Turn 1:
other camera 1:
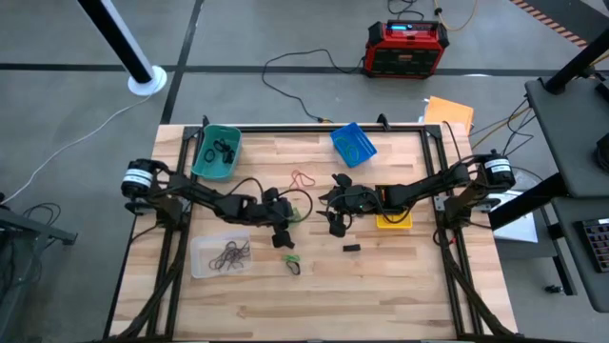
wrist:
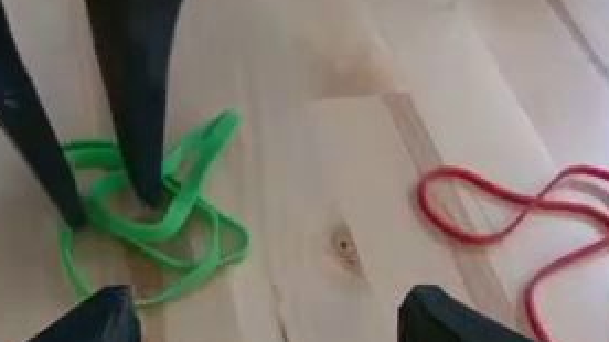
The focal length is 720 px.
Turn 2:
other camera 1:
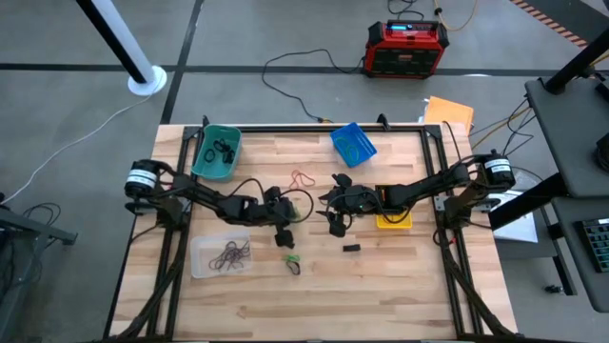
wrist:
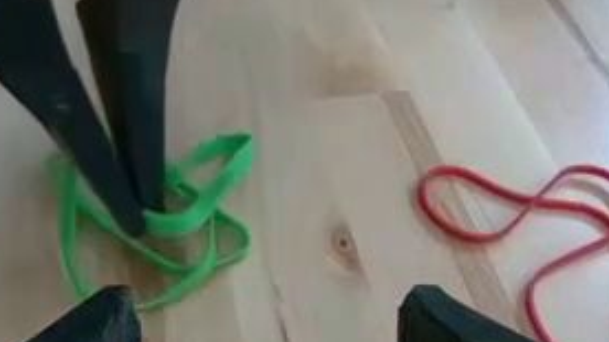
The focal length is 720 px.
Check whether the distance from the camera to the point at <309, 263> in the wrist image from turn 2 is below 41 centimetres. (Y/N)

Y

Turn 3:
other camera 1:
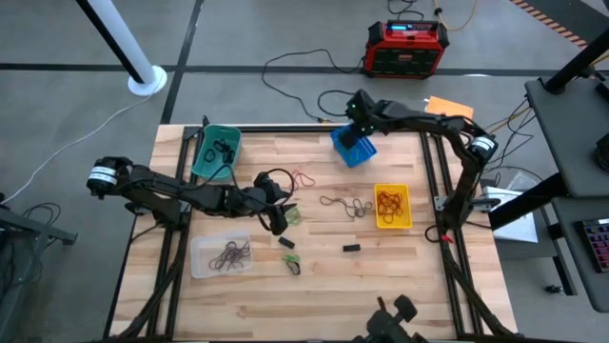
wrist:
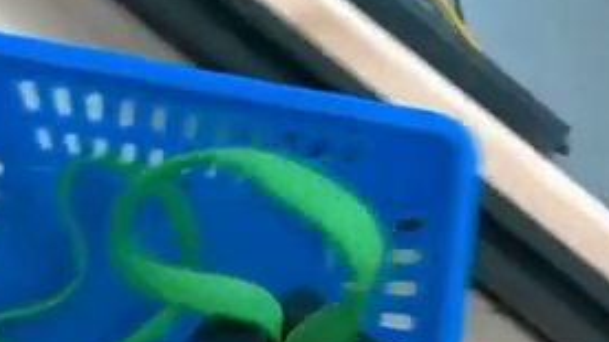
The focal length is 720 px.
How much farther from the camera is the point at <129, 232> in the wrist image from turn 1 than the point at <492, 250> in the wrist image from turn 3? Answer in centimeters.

4 centimetres

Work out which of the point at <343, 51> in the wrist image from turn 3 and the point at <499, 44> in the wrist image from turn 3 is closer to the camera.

the point at <343, 51> in the wrist image from turn 3

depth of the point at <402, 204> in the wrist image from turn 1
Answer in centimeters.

26 centimetres

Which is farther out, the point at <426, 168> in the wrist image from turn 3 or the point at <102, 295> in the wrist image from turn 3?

the point at <102, 295> in the wrist image from turn 3

